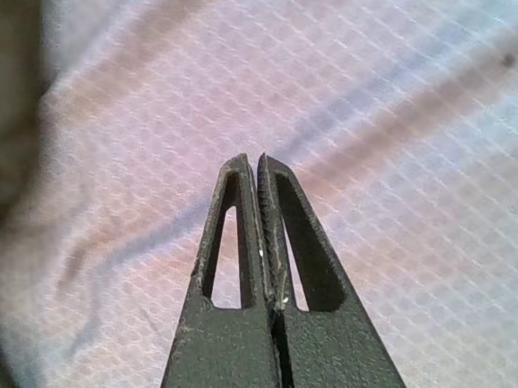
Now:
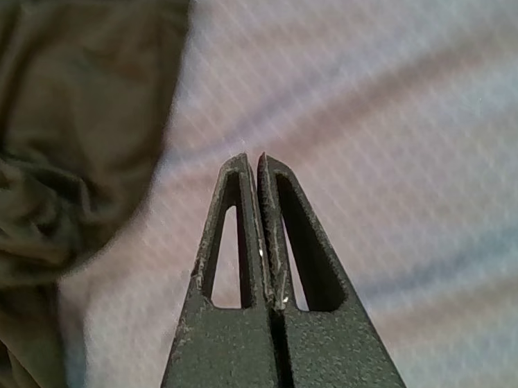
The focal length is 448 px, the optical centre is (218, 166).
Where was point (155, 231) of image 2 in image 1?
[58, 200]
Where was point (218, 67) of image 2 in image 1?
[82, 19]
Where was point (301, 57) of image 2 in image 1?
out of view
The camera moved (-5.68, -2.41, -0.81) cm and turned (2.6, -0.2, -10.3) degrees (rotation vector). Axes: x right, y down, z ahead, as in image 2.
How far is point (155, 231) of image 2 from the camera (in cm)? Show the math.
Match in image 1: (58, 200)
Lens distortion: small
With the camera's turn undone = (58, 200) rotated by (-2.6, 0.2, 10.3) degrees = (54, 191)
Shift in x = 54 - 155 = -101 px
Pixels from centre = 54 - 218 = -164 px
Depth = (focal length * move right - pixels from centre * move ahead) / shift = (448 * (-5.68) - (-164) * (-0.81)) / (-101) = (-2544.64 - 132.84) / (-101) = -2677.48 / (-101) = 26.5 cm
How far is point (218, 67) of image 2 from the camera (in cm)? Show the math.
Match in image 1: (82, 19)
Lens distortion: small
With the camera's turn undone = (82, 19) rotated by (-2.6, 0.2, 10.3) degrees = (112, 20)
Shift in x = 112 - 218 = -106 px
Pixels from centre = 112 - 218 = -106 px
Depth = (focal length * move right - pixels from centre * move ahead) / shift = (448 * (-5.68) - (-106) * (-0.81)) / (-106) = (-2544.64 - 85.86) / (-106) = -2630.5 / (-106) = 24.8 cm
